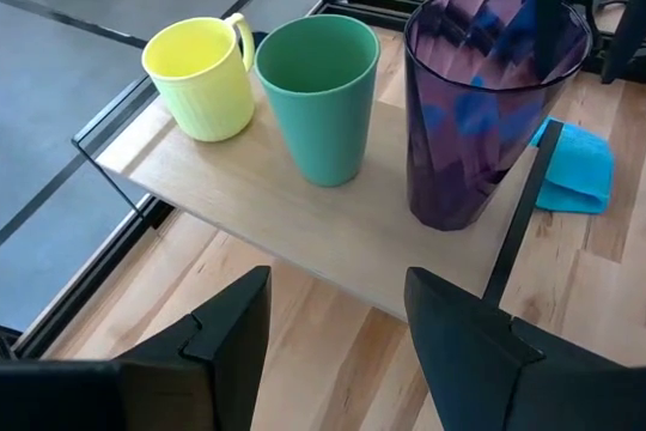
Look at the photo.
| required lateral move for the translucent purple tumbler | Right. |
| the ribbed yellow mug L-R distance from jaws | 102 mm left. |
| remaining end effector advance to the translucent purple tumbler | 111 mm. |
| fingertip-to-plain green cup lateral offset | 4 mm left. |
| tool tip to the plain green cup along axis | 163 mm. |
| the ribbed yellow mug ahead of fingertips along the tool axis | 252 mm. |
